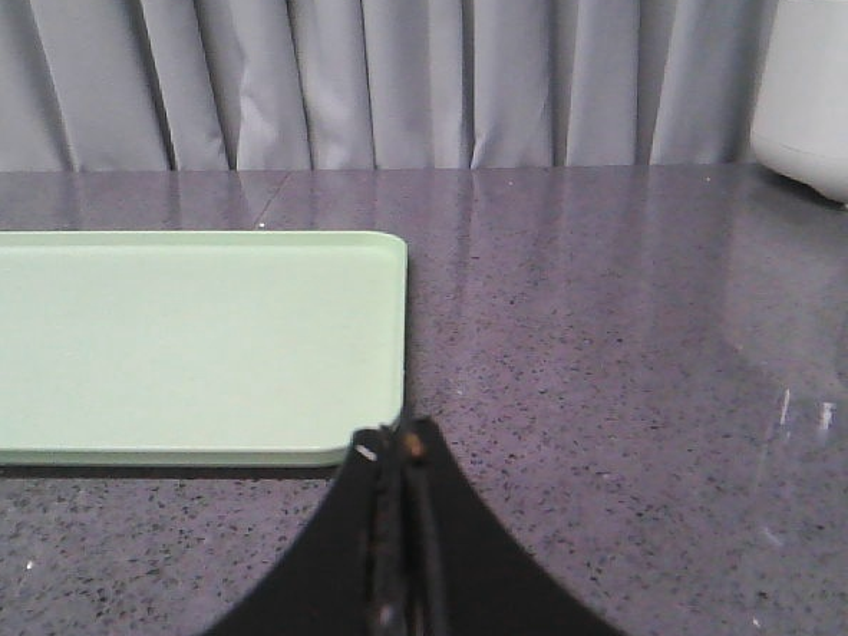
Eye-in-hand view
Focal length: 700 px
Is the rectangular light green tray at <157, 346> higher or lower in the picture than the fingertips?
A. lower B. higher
B.

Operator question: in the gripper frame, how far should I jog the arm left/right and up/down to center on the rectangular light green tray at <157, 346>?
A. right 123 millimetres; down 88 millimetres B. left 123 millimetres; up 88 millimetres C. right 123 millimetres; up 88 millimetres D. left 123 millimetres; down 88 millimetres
D.

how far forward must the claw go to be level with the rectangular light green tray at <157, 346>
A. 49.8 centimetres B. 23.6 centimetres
B.

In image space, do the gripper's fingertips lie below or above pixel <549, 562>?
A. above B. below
A.

